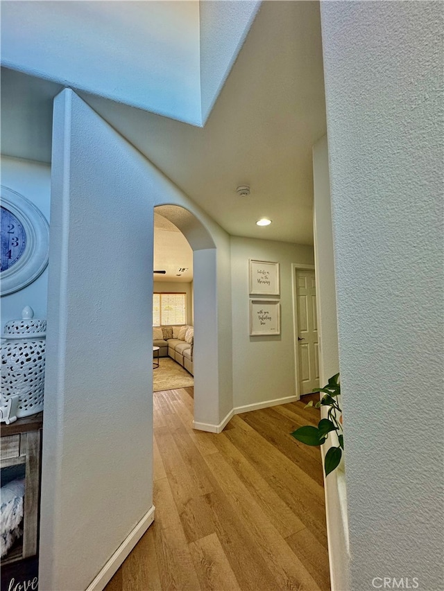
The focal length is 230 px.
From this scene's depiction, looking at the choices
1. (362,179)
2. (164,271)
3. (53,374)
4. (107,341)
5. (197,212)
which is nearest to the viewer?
(362,179)

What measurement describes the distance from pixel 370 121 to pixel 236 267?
8.54ft

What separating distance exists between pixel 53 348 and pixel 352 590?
3.66 feet

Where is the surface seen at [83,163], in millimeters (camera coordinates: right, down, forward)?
(-618, -588, 1044)

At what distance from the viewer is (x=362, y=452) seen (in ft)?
1.40

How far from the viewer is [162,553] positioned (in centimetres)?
122

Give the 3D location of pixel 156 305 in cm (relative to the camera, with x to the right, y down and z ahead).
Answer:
(-209, 31, 745)

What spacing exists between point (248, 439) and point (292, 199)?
232 centimetres

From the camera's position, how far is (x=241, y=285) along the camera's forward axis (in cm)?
305

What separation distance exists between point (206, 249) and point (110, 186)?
4.78 ft

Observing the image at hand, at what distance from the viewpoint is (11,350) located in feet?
3.33

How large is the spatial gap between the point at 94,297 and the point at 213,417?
1971mm

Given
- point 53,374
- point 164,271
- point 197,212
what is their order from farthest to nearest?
point 164,271 → point 197,212 → point 53,374

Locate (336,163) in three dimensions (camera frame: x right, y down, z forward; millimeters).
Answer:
(245, -281, 499)

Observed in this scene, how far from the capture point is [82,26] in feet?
3.48

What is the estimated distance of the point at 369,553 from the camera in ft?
1.35

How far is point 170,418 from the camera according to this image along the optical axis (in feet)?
9.32

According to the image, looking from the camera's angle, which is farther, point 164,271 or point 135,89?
point 164,271

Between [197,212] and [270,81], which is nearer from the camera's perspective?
[270,81]

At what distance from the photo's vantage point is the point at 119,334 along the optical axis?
1.20 meters

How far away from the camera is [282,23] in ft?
2.56

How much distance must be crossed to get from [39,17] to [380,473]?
1907 millimetres

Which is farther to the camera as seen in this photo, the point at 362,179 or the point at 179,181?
the point at 179,181
